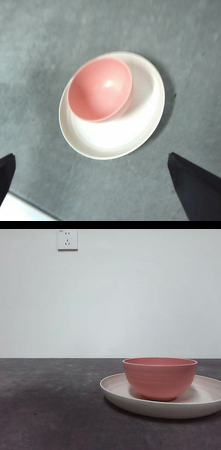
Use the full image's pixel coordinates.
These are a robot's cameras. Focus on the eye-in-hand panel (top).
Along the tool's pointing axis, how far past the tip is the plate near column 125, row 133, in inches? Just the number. 8
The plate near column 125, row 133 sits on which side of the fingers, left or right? right
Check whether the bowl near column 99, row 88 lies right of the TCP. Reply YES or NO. YES
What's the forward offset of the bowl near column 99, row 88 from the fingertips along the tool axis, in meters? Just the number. 0.29
